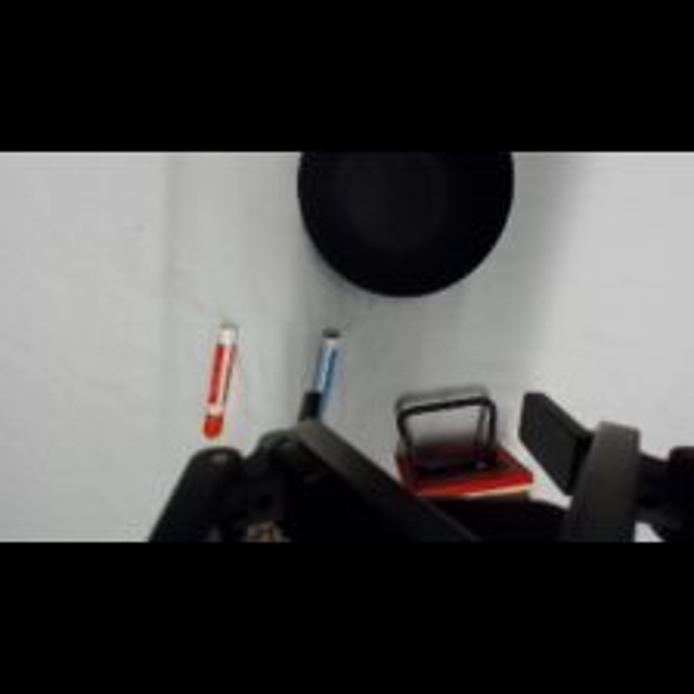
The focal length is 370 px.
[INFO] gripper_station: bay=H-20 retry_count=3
What depth does the camera see the point at (460, 460) at, in mm? Tell me briefly.
387 millimetres or so.
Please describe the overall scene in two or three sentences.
Several items rest on a surface covered in white cloth, including a round black vessel, two markers and a red object with a black wire-like frame on top. Dark gripper parts extend into the lower portion of the view. Black bands border the image above and below.
How far does the bowl at (407, 218) lie from the point of view of this shot, in mm? Tell me briefly.
Roughly 358 millimetres.
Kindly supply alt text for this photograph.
A robotic gripper is positioned over a white cloth holding markers, a round black vessel and a red item with a black frame.
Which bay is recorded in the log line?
Bay H-20
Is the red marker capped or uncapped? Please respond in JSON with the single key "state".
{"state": "capped"}
